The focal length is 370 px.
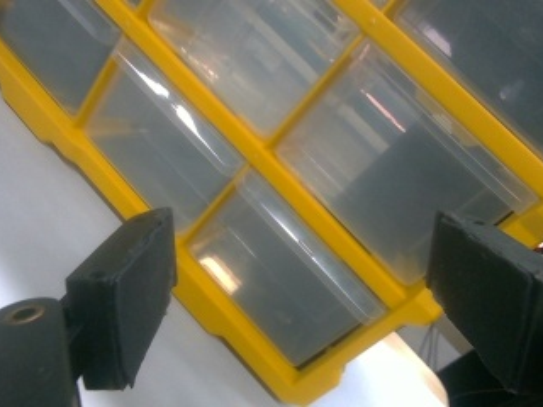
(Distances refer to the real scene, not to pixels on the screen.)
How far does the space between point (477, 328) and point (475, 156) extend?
0.127 metres

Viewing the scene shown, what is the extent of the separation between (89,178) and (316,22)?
0.199 metres

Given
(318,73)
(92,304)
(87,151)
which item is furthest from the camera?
(87,151)

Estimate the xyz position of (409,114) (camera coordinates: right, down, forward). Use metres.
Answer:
(0.072, -0.046, 0.193)

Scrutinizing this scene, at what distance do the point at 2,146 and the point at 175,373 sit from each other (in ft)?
0.625

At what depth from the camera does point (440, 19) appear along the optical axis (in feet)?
0.597

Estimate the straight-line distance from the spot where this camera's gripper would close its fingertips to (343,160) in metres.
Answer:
0.110

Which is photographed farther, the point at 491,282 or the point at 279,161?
the point at 279,161

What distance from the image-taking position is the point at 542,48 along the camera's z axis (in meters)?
0.170

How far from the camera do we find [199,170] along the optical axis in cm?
24.6

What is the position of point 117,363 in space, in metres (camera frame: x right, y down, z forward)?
(-0.029, 0.030, 0.068)

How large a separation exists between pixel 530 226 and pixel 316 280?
0.116 metres

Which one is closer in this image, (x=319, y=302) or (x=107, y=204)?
(x=319, y=302)

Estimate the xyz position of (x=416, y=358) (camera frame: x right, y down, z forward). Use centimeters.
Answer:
(18.1, 19.3, 45.8)

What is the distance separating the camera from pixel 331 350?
235mm

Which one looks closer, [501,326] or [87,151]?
[501,326]

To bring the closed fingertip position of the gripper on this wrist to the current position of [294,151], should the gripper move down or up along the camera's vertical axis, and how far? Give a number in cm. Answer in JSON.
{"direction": "up", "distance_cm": 4.0}

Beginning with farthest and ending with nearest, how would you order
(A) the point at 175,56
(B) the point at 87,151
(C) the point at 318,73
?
(B) the point at 87,151 → (A) the point at 175,56 → (C) the point at 318,73

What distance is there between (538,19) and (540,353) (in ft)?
0.546

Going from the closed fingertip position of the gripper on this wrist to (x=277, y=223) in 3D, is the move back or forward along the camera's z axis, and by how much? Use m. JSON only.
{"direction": "forward", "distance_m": 0.107}

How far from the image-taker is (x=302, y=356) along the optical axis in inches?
9.64

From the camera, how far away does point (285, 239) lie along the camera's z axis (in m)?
0.220

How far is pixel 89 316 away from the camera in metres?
0.066

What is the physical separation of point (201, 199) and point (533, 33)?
7.93 inches

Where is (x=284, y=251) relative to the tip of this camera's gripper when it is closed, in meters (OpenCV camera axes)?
(0.001, 0.022, 0.123)

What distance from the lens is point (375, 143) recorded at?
0.203m

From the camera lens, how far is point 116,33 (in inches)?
9.43
